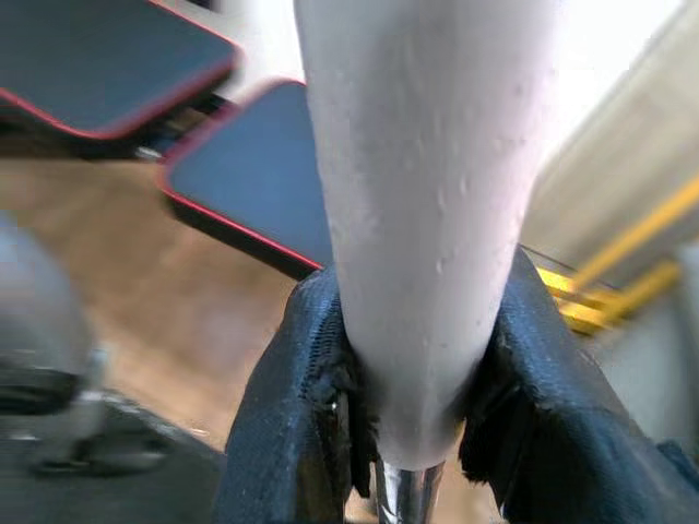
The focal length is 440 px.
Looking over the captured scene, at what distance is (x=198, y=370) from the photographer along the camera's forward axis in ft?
2.682

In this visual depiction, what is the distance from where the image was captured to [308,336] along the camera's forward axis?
0.067 m

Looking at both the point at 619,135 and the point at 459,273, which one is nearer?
the point at 459,273

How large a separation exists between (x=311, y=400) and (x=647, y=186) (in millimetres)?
1074

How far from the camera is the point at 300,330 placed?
2.70 inches

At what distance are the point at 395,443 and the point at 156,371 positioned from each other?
83.5cm

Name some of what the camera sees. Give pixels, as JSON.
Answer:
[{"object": "pale broom handle", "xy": [426, 218]}]

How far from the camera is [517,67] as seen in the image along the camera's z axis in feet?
0.170

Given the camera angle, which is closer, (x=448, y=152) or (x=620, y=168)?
(x=448, y=152)

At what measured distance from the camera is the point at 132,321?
33.14 inches

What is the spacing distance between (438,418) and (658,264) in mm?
1019

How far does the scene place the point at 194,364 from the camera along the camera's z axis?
823 mm

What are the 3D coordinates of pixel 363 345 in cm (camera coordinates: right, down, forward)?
(0.2, 1.2, 6.3)

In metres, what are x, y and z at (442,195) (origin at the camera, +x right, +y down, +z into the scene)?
(0.012, -0.008, 0.058)

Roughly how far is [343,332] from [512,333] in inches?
0.97

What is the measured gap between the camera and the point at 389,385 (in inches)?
2.54

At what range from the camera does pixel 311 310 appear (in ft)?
0.233

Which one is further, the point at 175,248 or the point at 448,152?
the point at 175,248
